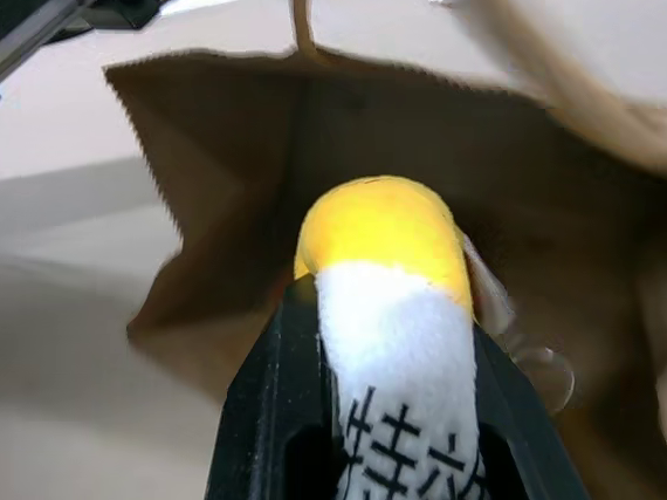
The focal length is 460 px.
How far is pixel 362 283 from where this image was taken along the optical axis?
0.225ft

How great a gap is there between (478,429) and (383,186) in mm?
44

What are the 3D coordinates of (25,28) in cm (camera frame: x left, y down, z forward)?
(6.6, -4.8, 9.4)

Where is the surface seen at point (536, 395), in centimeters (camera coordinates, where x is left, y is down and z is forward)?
(-2.9, 2.0, 6.6)

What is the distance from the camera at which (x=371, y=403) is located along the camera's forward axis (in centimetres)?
5.9

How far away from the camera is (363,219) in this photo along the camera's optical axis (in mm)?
79

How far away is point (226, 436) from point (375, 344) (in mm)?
23

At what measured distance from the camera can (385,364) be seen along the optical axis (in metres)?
0.061

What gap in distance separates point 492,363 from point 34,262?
0.922ft

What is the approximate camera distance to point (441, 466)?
0.189 ft

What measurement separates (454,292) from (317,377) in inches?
0.97

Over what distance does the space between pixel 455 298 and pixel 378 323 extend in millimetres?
14

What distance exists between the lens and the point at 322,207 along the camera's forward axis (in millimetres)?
89

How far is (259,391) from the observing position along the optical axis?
6.3cm

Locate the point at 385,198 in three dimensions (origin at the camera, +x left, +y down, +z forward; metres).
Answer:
(-0.009, -0.009, 0.083)

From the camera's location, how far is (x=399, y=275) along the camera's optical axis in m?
0.069

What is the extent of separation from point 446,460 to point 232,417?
28mm

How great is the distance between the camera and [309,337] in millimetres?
67
